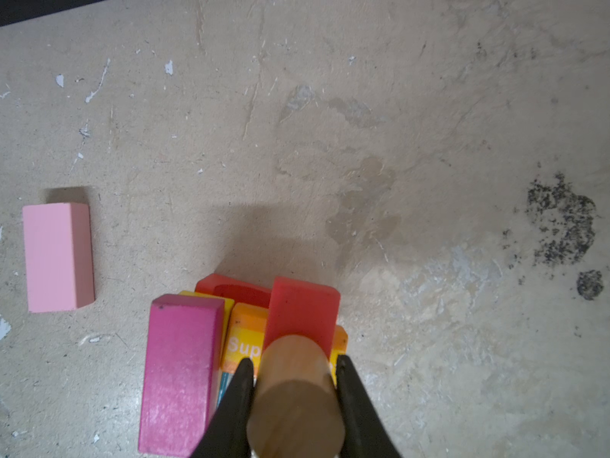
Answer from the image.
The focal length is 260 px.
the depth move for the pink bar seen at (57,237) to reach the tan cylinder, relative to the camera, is closer
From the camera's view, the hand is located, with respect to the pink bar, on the right.
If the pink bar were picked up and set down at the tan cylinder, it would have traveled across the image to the right.
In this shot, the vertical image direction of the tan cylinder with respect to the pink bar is down.
